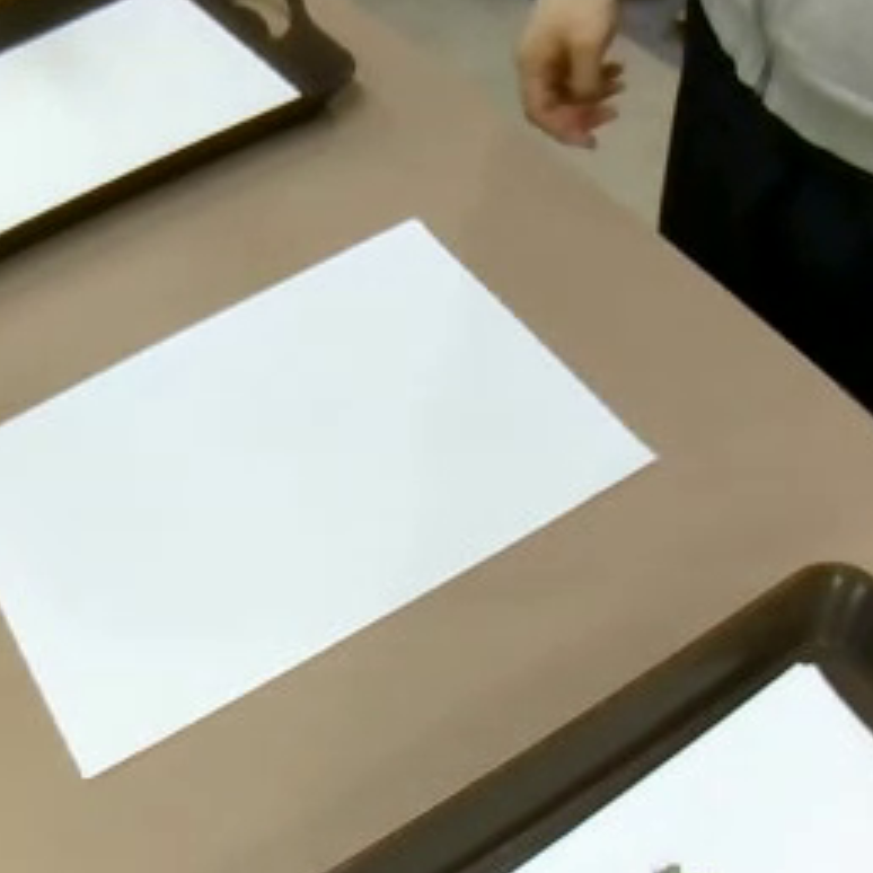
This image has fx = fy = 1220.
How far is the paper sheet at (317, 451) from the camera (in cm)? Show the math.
Real span ~ 29.2 cm
Edge pixels: (7, 622), (530, 336)
Span in the image = sqrt((530 - 7)**2 + (622 - 336)**2) = 596 px
Depth = focal length * real span / span in the image = 1220 * 29.2 / 596 = 59.8 cm
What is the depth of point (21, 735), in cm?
51.5
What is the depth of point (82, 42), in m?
0.827
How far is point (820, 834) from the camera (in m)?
0.433
